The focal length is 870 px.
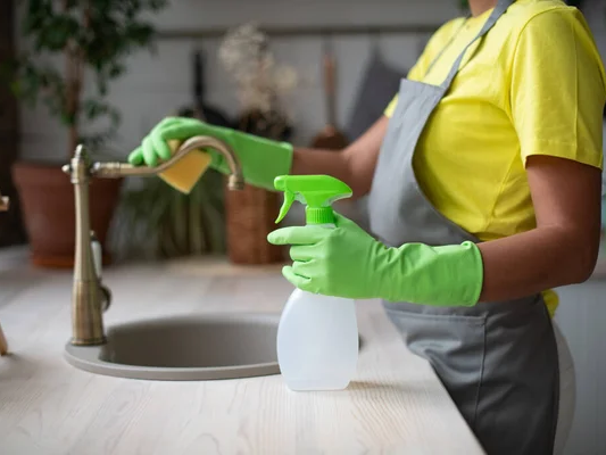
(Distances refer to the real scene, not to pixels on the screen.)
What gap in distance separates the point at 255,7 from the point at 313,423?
6.04ft

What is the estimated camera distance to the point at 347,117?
2.58 metres

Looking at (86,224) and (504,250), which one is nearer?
(504,250)

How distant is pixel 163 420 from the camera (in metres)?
0.96

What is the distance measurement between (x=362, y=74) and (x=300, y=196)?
166 cm

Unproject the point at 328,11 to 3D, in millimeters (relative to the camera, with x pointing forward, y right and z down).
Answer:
(2574, 74, -639)

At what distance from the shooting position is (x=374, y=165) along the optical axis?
159 cm

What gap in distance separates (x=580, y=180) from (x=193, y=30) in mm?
1722

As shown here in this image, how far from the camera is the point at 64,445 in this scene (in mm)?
886

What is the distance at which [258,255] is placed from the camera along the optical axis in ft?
7.41

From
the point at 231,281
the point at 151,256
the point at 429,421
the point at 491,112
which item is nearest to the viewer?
the point at 429,421

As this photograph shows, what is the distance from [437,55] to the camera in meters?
1.49

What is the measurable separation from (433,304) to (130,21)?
1.57 metres

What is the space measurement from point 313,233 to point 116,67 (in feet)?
4.72

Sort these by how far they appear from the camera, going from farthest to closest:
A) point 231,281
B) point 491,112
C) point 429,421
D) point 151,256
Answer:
point 151,256, point 231,281, point 491,112, point 429,421

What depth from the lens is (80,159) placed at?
4.28ft

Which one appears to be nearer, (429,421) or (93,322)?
(429,421)

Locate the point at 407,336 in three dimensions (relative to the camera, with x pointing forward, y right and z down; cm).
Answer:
(131, 16, 16)

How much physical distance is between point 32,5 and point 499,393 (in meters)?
1.58

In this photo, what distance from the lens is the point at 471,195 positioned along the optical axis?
4.07 ft

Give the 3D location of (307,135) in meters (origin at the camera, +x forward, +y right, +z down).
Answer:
(2.59, 0.01, -0.27)

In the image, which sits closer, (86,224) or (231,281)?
(86,224)

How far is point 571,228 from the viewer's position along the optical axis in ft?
3.44
